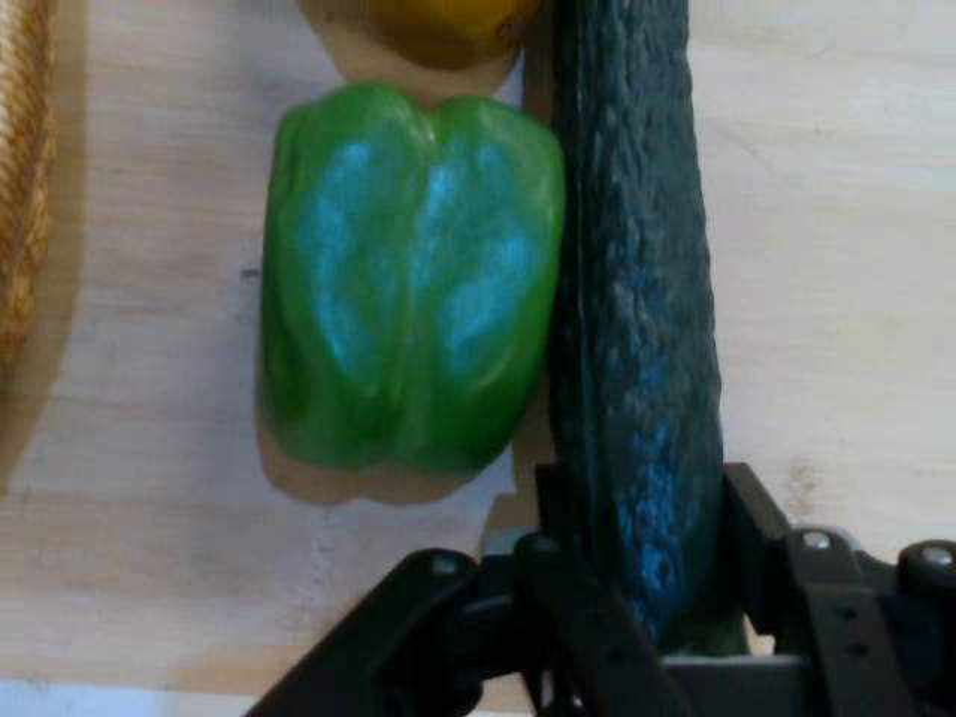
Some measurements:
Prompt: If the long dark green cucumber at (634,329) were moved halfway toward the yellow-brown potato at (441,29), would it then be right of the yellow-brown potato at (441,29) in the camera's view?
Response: Yes

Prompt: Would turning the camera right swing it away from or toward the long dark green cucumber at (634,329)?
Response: Toward

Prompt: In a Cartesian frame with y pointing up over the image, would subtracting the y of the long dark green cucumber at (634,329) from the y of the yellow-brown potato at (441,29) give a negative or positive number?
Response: Positive

